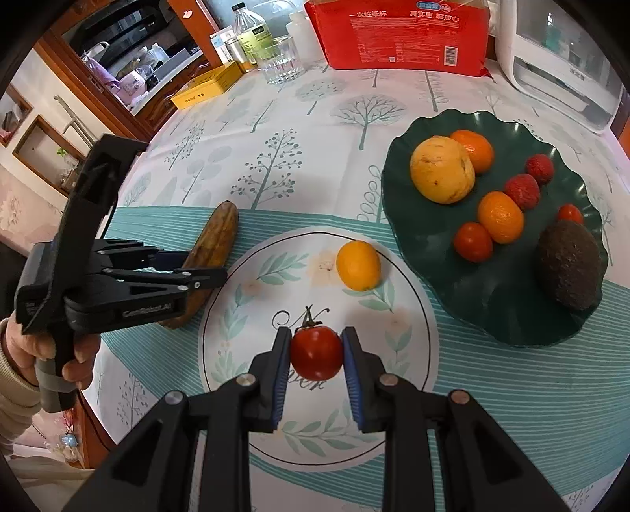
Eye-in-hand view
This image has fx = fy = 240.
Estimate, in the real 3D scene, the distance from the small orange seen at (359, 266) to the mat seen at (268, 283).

8.4 centimetres

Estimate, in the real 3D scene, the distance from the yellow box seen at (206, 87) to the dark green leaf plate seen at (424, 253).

58.2 centimetres

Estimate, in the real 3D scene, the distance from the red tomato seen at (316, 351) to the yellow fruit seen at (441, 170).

14.4 centimetres

